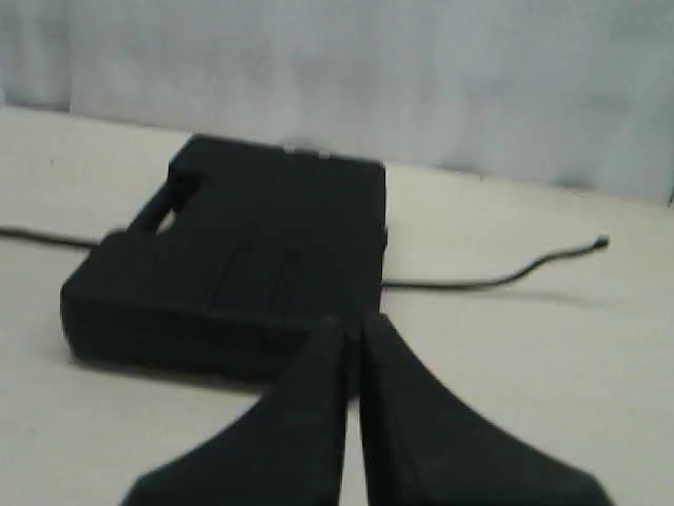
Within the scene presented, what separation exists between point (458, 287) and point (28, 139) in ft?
1.717

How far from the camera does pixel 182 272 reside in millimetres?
349

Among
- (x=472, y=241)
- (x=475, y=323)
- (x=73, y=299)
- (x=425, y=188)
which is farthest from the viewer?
(x=425, y=188)

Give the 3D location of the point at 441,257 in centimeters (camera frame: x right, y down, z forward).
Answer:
(10.6, 2.6, 51.9)

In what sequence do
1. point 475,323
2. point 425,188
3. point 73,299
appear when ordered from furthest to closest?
point 425,188 > point 475,323 > point 73,299

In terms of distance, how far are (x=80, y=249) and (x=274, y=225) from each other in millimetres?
179

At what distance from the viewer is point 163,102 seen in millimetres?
711

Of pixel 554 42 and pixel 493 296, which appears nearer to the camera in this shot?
pixel 493 296

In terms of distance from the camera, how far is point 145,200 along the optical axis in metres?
0.539

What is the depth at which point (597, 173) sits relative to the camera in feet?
2.282

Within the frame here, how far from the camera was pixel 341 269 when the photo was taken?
1.223 feet

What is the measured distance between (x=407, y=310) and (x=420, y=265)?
0.073 meters

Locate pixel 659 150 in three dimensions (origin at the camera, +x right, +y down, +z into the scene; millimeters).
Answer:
(416, -104, 673)

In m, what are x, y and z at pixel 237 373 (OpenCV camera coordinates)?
(-0.065, 0.093, 0.342)

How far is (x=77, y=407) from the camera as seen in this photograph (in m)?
0.321

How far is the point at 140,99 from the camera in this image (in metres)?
0.714

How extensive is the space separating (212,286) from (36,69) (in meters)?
0.557

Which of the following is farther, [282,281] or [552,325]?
[552,325]

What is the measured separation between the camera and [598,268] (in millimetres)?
540

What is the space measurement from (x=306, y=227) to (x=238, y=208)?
6.1 centimetres

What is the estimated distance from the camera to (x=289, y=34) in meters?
0.644

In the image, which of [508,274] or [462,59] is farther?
[462,59]

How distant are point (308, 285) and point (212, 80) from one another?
17.02 inches
